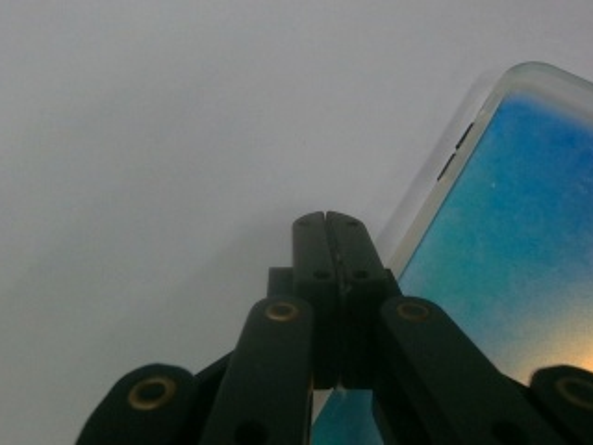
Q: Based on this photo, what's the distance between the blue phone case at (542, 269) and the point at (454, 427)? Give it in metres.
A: approx 0.087 m
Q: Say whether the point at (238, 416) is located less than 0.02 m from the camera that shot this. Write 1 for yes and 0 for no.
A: 0
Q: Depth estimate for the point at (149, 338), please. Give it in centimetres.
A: It's roughly 10.7 cm from the lens.
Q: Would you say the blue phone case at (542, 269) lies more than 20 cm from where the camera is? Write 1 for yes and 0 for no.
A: 0
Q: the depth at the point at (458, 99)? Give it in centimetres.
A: That's 13.6 cm.
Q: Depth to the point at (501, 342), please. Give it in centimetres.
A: Somewhere near 9.4 cm.
